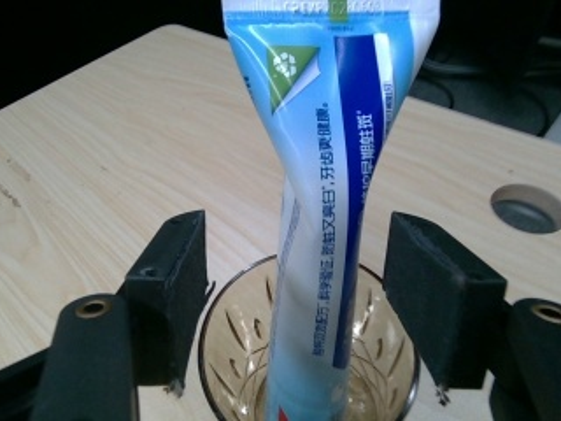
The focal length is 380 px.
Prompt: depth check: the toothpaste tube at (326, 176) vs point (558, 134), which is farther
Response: Point (558, 134).

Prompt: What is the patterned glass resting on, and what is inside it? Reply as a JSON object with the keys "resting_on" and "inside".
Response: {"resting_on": "wooden table", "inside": "toothpaste tube"}

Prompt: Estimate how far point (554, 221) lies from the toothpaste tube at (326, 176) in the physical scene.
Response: Roughly 0.266 m.

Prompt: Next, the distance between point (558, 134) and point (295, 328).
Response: Roughly 1.423 m.

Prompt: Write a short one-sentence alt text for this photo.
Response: A tube of toothpaste stands in a glass on a wooden table between the black jaws of a gripper.

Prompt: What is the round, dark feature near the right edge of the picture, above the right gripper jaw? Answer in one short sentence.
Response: It is a round hole in the tabletop.

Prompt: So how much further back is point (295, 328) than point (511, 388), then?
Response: Roughly 0.054 m.

